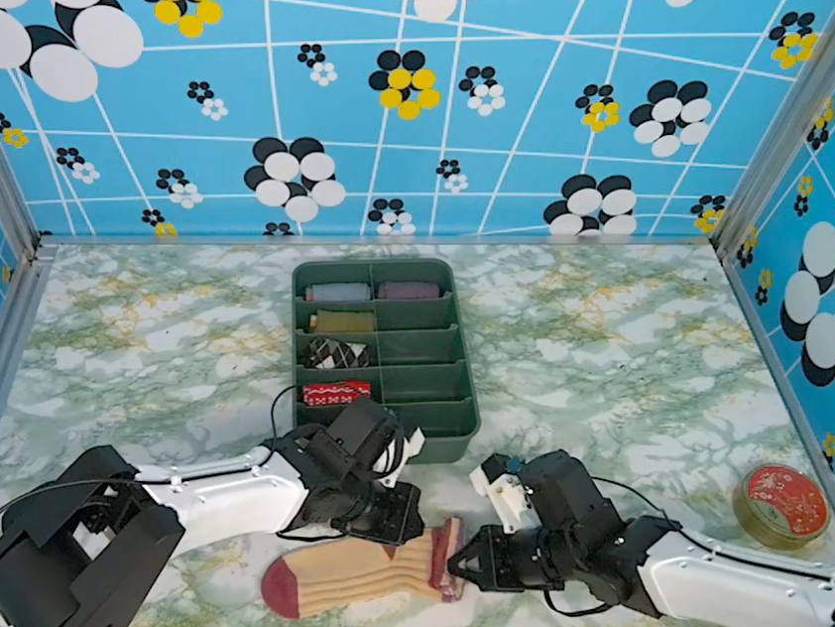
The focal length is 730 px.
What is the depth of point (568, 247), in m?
1.225
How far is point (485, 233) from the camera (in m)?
1.262
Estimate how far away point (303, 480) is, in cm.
64.6
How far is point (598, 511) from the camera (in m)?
0.703
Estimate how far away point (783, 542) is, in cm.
88.2
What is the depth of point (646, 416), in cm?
101.3
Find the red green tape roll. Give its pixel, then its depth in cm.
(787, 500), 89.5 cm
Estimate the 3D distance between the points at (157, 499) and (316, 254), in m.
0.761
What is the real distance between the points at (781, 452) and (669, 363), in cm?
18.1
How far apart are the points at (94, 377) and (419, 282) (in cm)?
49.7
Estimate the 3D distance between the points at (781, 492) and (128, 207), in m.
1.030
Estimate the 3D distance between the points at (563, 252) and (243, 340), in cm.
55.0
